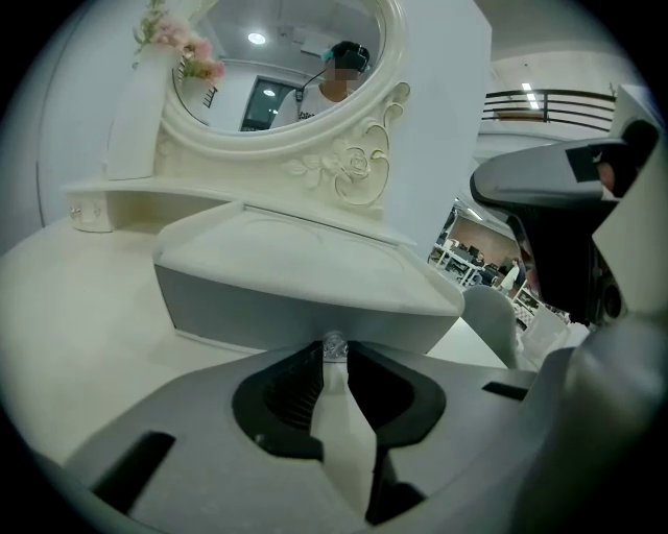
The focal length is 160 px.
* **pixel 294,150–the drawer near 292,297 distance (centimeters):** 28
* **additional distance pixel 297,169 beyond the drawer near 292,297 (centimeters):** 19
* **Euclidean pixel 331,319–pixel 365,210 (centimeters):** 30
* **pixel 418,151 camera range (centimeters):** 32
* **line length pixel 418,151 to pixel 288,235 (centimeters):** 40
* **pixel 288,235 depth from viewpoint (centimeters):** 15
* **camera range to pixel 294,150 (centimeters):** 25
